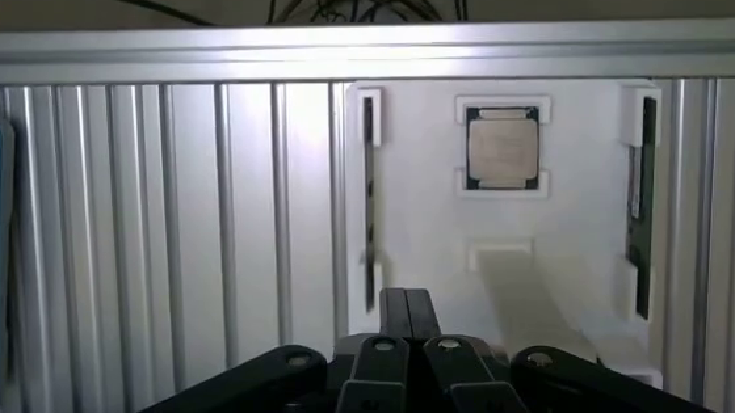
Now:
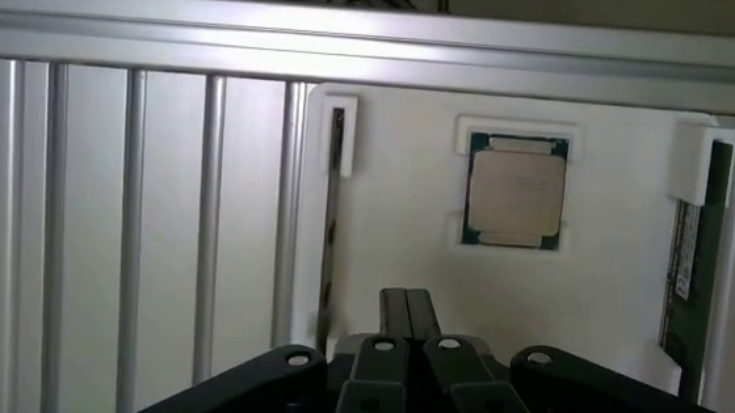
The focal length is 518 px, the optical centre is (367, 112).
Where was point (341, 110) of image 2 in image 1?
[370, 99]
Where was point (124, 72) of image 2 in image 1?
[211, 86]
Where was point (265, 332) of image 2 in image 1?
[328, 266]
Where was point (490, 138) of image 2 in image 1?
[480, 110]
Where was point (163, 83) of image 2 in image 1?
[240, 91]
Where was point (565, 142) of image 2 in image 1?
[536, 108]
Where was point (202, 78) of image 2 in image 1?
[267, 85]
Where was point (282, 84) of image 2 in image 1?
[326, 85]
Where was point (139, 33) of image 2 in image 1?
[220, 57]
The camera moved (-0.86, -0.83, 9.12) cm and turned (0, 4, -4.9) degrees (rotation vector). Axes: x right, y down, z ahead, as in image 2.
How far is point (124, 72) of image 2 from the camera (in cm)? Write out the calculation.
Same point in image 1: (211, 86)
Lens distortion: small
Without the rotation = (211, 86) rotated by (0, -4, 4.9) degrees = (174, 70)
Disparity in x = 174 − 124 = 50 px
Pixels from centre = 174 − 367 = -193 px
Depth = (focal length × move right − pixels from centre × move ahead) ÷ disparity = (518 × (-0.86) − (-193) × 9.12) ÷ 50 = (-445.48 − (-1760.16)) ÷ 50 = 1314.68 ÷ 50 = 26.3 cm
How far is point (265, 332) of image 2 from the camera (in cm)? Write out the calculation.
Same point in image 1: (328, 266)
Lens distortion: small
Without the rotation = (328, 266) rotated by (0, -4, 4.9) degrees = (278, 262)
Disparity in y = 262 − 332 = -70 px
Pixels from centre = 262 − 112 = 150 px
Depth = (focal length × move down − pixels from centre × move ahead) ÷ disparity = (518 × (-0.83) − 150 × 9.12) ÷ (-70) = (-429.94 − 1368) ÷ (-70) = -1797.94 ÷ (-70) = 25.7 cm
